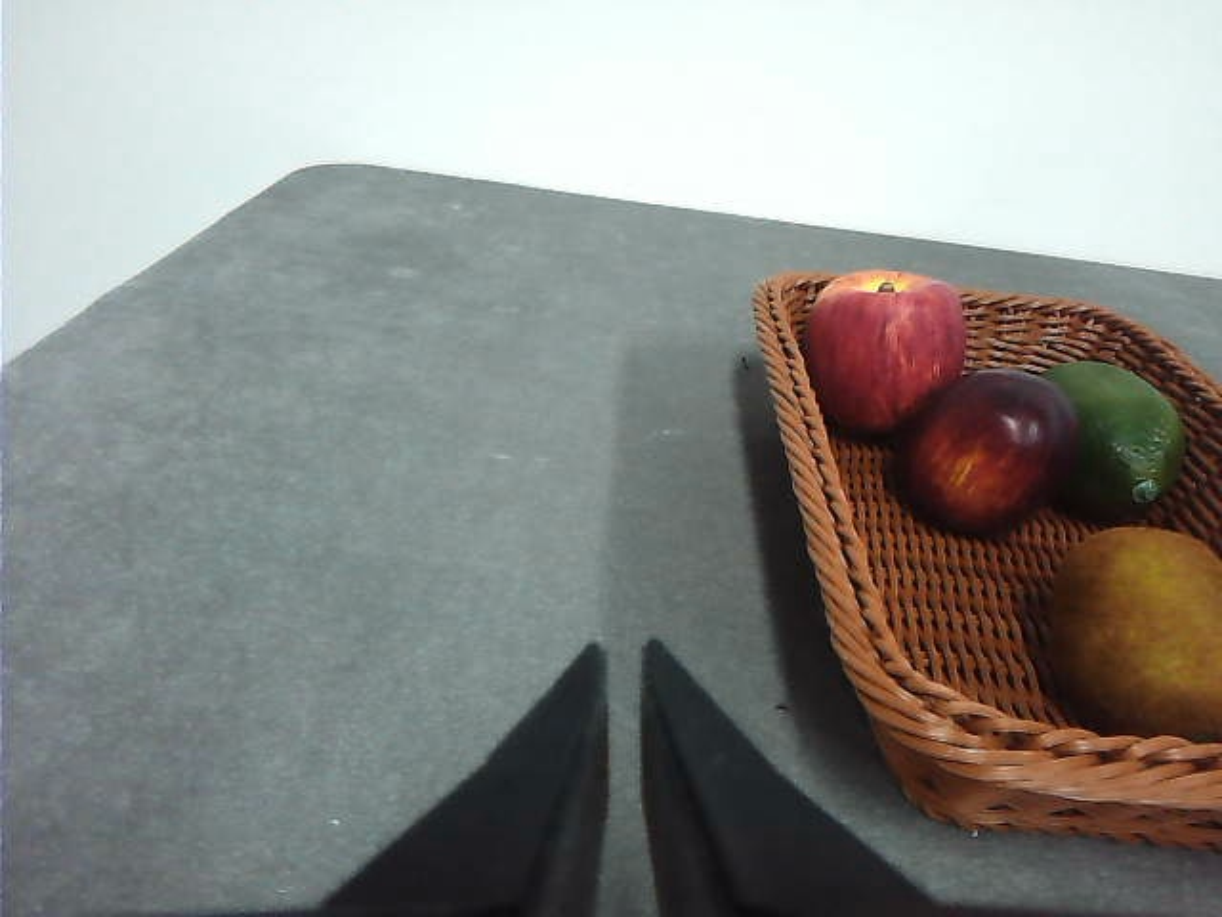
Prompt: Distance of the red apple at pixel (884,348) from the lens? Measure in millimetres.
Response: ~361 millimetres

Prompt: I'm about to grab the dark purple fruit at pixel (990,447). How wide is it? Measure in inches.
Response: ~2.7 inches

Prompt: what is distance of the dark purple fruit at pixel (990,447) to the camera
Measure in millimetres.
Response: ~317 millimetres

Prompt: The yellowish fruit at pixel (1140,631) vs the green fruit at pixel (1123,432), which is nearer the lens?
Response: the yellowish fruit

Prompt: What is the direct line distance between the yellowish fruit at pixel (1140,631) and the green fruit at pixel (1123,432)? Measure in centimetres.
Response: ~11.8 centimetres

